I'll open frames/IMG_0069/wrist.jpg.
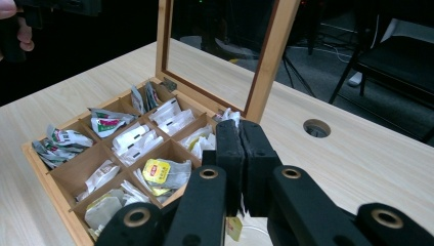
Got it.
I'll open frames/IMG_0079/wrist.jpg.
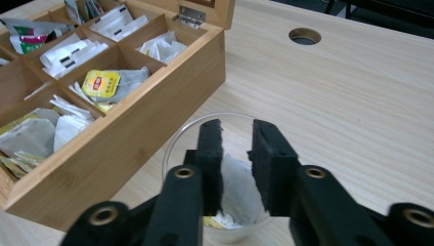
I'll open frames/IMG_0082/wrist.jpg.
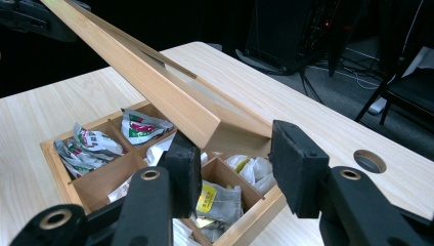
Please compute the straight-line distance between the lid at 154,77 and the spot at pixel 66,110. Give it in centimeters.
42.2
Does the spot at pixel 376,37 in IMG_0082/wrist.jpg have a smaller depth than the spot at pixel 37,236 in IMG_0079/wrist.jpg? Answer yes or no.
no
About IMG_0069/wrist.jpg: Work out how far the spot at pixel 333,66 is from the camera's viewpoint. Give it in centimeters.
172.1
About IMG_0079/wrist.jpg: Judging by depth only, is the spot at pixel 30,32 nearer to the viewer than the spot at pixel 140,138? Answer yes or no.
no
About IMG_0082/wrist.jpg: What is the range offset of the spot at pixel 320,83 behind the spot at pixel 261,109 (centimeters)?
129.1
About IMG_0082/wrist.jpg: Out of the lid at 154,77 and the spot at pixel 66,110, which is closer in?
lid at 154,77
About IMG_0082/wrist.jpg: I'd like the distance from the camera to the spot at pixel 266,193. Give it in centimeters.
24.3
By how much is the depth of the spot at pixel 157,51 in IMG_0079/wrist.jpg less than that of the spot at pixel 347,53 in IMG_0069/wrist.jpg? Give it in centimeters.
165.4
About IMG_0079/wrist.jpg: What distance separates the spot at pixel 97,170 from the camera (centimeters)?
17.7
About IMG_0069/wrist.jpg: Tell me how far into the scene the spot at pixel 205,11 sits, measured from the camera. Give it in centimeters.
34.4
